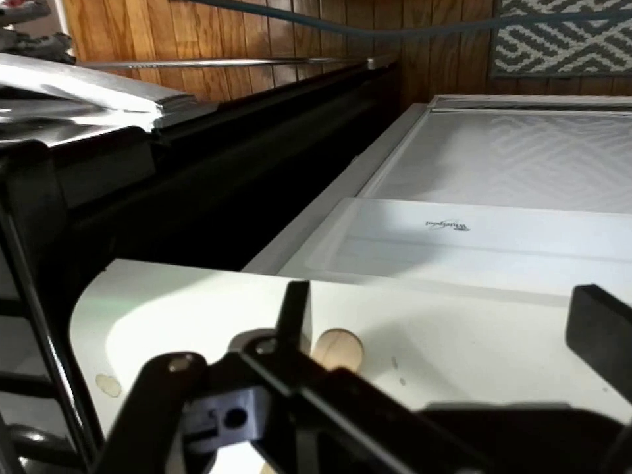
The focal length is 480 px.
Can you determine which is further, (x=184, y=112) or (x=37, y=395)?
(x=184, y=112)

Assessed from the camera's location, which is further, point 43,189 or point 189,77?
point 189,77

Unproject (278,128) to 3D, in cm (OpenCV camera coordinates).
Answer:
(-3.3, -10.0, 44.8)

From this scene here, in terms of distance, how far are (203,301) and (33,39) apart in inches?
22.92

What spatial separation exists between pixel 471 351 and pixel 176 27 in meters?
1.175

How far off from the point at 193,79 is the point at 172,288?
107.8cm

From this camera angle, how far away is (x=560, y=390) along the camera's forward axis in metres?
0.145

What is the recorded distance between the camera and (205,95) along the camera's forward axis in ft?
3.874

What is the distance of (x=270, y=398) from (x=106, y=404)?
0.468 ft

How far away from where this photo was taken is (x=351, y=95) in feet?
2.206

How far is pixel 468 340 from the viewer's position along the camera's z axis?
0.159 m

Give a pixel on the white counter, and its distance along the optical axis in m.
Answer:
(487, 363), 0.153 m

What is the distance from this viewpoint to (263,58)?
1.098 m

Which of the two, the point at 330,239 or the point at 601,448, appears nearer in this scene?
the point at 601,448

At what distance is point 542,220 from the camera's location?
29.6 cm

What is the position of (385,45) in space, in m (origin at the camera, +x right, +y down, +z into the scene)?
(0.144, -0.394, 0.991)

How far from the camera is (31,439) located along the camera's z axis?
257 mm

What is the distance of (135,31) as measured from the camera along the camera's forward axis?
1185 millimetres
